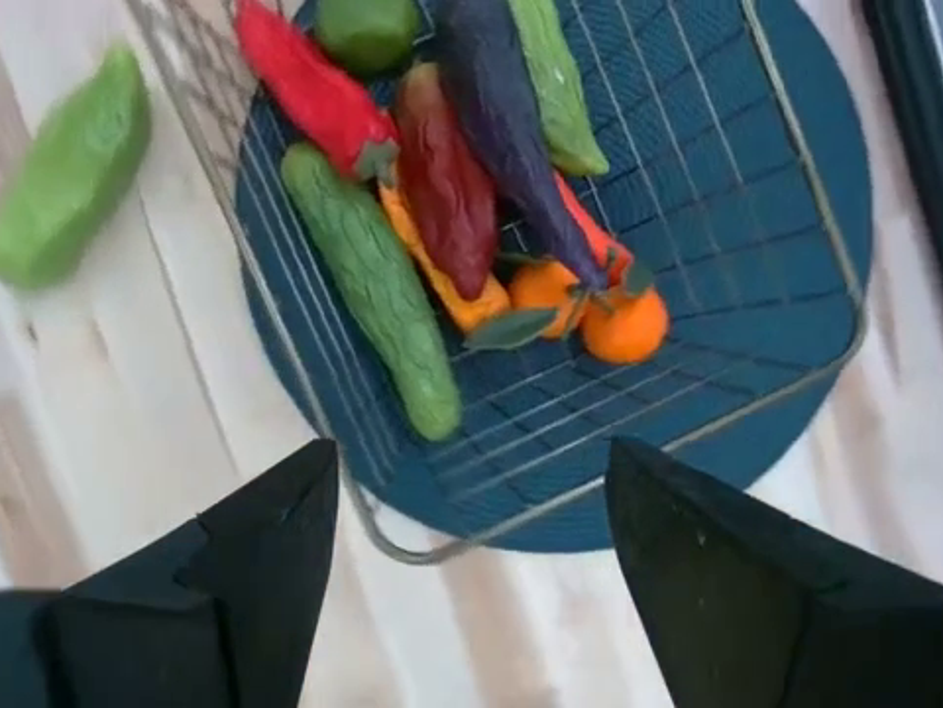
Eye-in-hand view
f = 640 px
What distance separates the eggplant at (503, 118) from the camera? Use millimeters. 295 millimeters
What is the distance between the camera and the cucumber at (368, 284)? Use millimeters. 321 millimeters
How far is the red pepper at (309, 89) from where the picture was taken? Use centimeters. 31 centimeters
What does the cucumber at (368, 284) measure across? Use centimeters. 4 centimeters
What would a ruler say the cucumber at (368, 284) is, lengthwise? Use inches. 6 inches
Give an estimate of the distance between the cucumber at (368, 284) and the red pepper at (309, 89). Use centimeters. 10 centimeters
